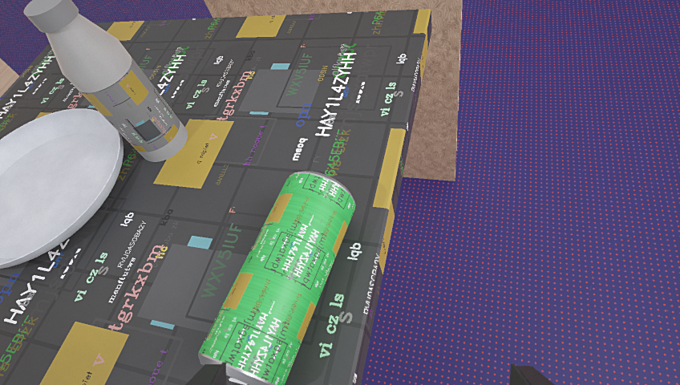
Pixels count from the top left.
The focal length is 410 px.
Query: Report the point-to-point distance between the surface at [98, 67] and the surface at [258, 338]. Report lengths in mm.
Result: 233 mm
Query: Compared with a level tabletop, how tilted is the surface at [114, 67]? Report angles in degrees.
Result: 90 deg
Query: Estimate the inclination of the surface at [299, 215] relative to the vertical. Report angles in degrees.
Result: 79 deg
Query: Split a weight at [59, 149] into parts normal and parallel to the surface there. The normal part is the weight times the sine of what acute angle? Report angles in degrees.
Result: 90 deg
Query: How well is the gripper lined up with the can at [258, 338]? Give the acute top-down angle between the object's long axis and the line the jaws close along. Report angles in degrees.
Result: 69 deg
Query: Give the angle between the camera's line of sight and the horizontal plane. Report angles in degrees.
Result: 54 deg
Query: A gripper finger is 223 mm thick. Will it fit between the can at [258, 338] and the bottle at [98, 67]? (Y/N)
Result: N
